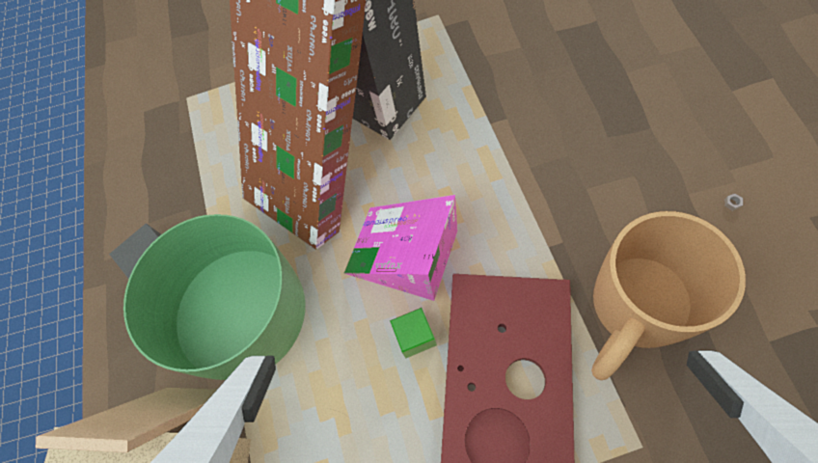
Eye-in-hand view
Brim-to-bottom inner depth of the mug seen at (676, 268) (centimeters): 6
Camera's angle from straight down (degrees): 24
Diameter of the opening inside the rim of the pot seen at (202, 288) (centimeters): 10
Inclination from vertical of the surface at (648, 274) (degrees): 90
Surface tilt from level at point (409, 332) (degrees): 0
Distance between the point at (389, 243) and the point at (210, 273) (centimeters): 14
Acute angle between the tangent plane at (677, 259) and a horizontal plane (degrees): 85
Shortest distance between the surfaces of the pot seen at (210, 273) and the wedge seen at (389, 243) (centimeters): 3
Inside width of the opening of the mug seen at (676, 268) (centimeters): 6
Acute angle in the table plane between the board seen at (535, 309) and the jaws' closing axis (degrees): 84
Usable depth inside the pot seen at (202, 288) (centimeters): 6
